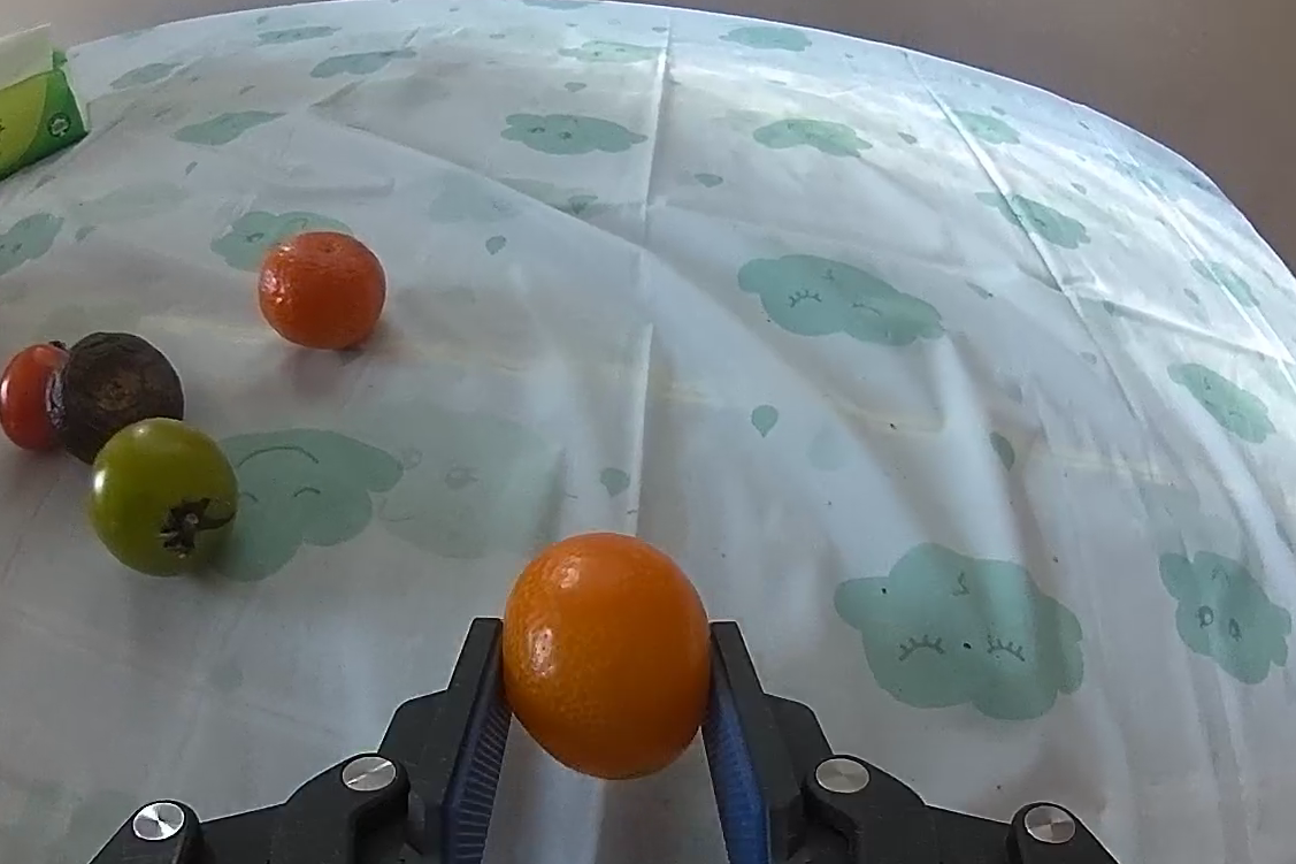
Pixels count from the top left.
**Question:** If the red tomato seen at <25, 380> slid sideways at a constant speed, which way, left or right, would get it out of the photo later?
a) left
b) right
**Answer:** b) right

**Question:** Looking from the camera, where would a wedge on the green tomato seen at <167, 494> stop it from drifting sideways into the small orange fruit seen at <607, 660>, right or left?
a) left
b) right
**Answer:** b) right

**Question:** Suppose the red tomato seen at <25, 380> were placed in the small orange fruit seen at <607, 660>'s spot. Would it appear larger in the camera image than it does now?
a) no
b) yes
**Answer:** b) yes

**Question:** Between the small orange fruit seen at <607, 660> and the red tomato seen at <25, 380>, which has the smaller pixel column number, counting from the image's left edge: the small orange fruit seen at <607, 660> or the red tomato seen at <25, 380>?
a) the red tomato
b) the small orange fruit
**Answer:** a) the red tomato

